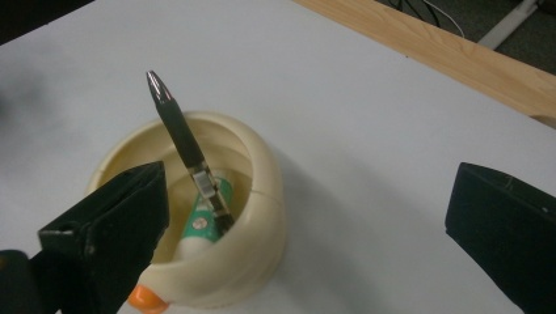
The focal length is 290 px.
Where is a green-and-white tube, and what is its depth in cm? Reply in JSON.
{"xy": [203, 221], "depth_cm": 18.0}
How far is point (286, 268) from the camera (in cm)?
20.8
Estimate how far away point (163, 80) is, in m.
0.316
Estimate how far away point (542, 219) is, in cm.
6.1
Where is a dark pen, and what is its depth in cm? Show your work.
Position in the image: (186, 149)
Edge pixels: (180, 155), (199, 146)
Size in pixels = sqrt((199 - 180)^2 + (155 - 146)^2) = 21 px
Actual size ≈ 1.1 cm
Depth = focal length * actual size / size in pixels = 290 * 1.1 / 21 = 15.2 cm
